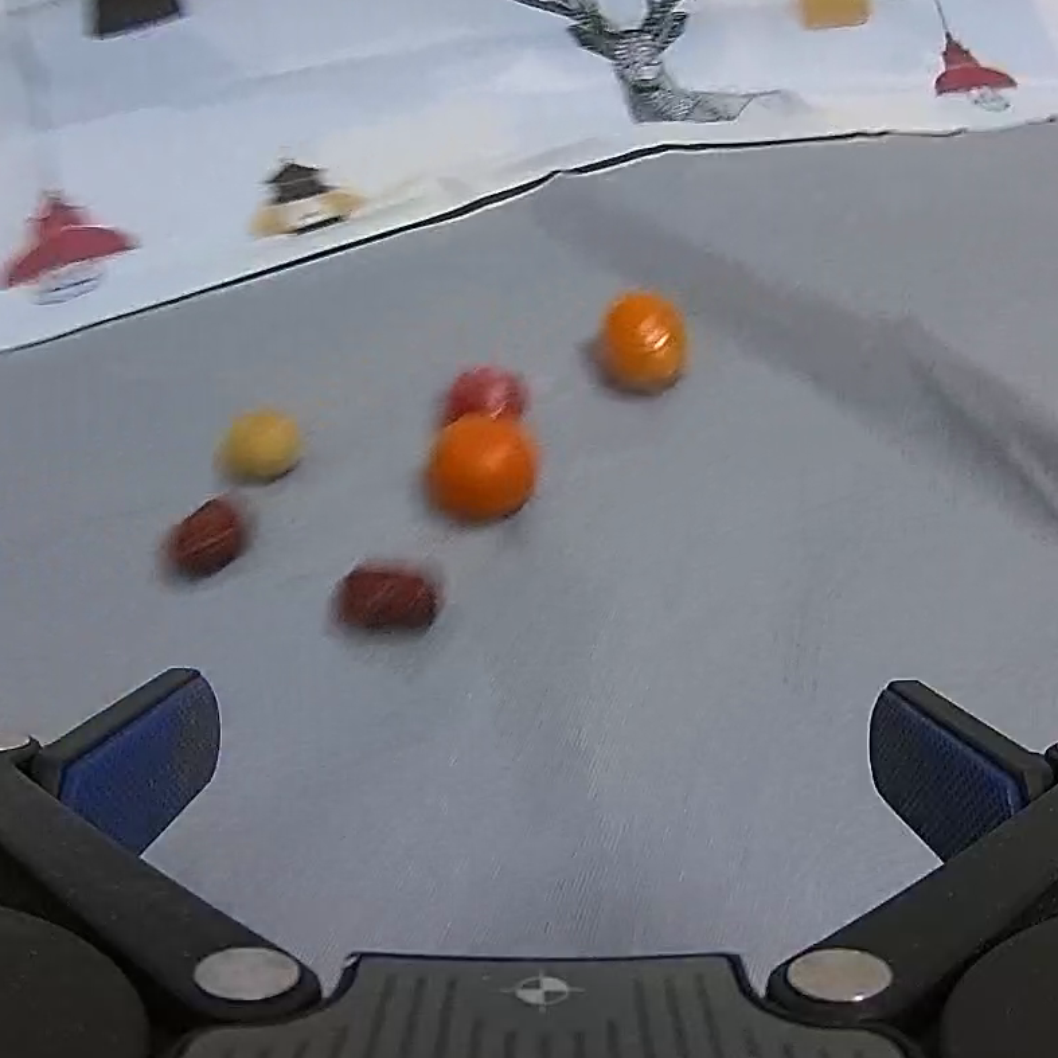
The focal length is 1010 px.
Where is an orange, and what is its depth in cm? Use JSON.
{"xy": [484, 464], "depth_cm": 34.0}
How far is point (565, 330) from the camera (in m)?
0.432
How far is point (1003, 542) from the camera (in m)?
0.319
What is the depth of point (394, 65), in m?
0.564
